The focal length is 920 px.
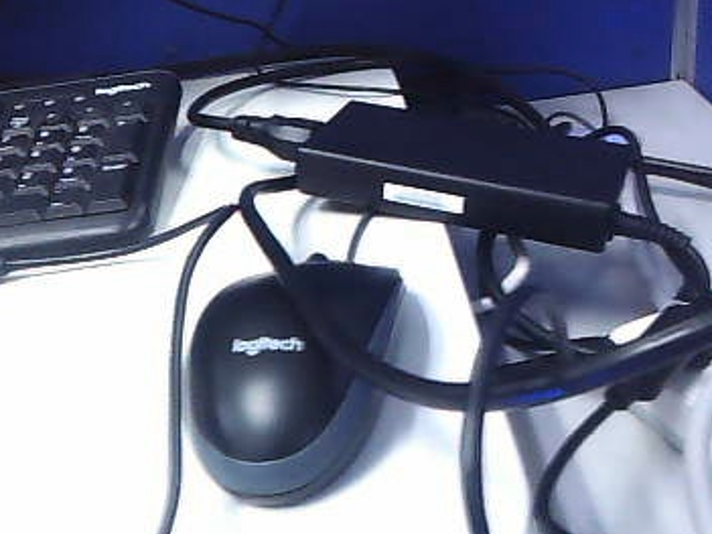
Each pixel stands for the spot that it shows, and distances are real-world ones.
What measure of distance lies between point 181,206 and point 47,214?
2.37 inches

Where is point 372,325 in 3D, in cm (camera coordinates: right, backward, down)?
(0.5, -26.3, 1.7)

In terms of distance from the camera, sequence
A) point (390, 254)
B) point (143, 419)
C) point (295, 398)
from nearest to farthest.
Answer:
1. point (295, 398)
2. point (143, 419)
3. point (390, 254)

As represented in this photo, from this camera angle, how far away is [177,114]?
0.482 meters

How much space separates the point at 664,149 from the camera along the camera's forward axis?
55.5 cm

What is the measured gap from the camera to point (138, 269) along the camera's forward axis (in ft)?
1.225

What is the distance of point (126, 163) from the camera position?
417 mm

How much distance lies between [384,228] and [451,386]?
181mm

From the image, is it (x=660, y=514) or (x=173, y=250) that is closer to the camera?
(x=660, y=514)

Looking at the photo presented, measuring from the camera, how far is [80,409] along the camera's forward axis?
0.970ft

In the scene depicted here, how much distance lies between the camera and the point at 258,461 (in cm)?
23.4

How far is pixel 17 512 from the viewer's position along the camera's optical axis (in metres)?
0.257

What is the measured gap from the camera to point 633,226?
349mm

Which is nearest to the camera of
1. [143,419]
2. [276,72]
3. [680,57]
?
[143,419]

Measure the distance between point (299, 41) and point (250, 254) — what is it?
11.52 inches

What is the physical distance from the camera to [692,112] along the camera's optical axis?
597 mm

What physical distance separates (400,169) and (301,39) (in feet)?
0.936

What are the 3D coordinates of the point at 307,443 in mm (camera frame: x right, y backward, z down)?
(-13, -235, 45)

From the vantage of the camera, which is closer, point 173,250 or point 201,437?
point 201,437

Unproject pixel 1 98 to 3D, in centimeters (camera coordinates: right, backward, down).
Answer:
(-19.1, -49.1, -9.0)

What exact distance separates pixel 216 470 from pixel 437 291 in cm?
12.0

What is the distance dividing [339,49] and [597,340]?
32.6 centimetres

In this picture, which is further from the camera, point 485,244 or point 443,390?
point 485,244
